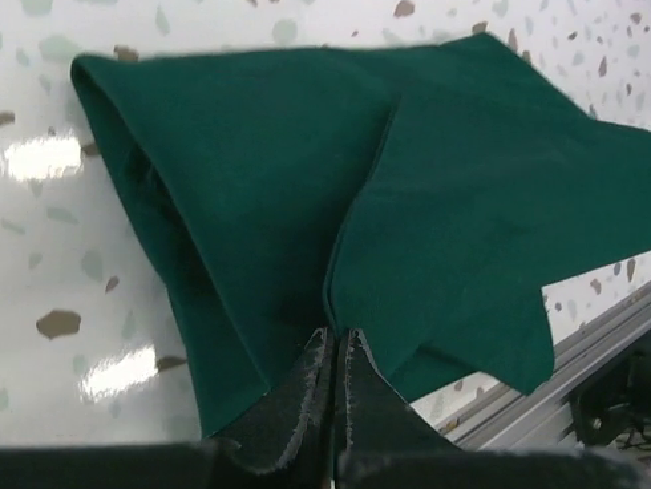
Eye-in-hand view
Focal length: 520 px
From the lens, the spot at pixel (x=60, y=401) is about 10.5 in away.
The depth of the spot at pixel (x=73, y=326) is 10.7 in.
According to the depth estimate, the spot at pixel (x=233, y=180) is 10.5 in from the camera.
